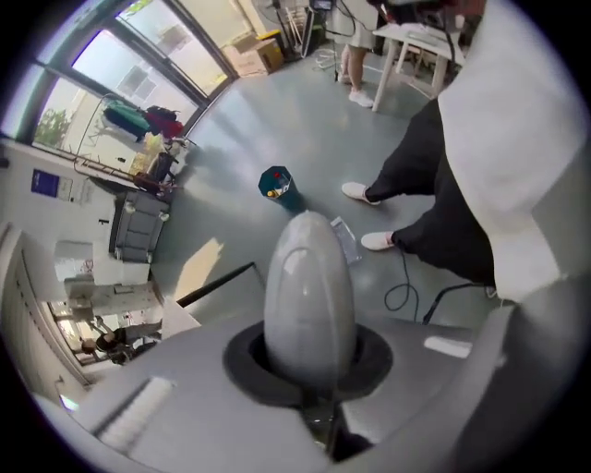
depth order point [252, 114] vs point [343, 151] - farther ... Point [252, 114]
viewer distance to point [178, 148] ... 1.46 m
measured depth of point [339, 155] ... 1.02 m
point [195, 194] depth ... 1.45 m
camera-to-point [208, 260] distance ... 1.29 m
point [220, 175] depth (from camera) ... 1.35 m
true distance point [195, 194] to point [339, 155] ... 1.66 m
